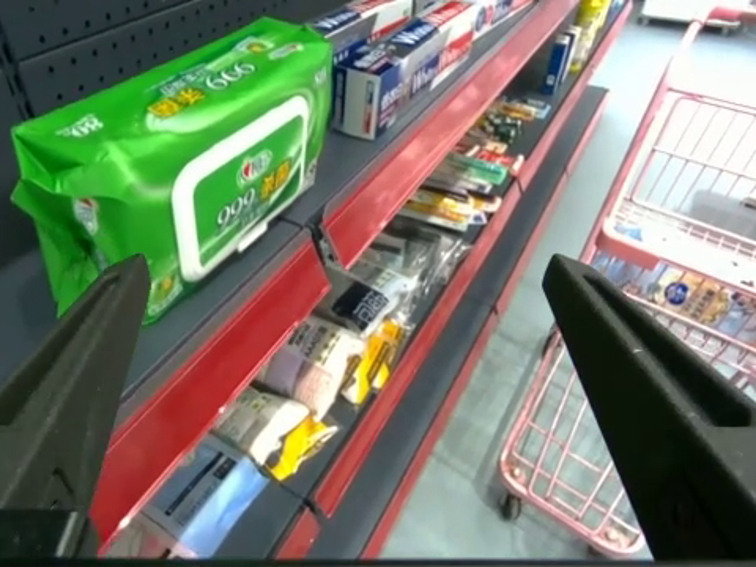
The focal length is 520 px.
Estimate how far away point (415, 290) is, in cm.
79.9
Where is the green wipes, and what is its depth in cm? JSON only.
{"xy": [186, 158], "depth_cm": 24.7}
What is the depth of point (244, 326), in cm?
30.8
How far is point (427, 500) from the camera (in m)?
1.160
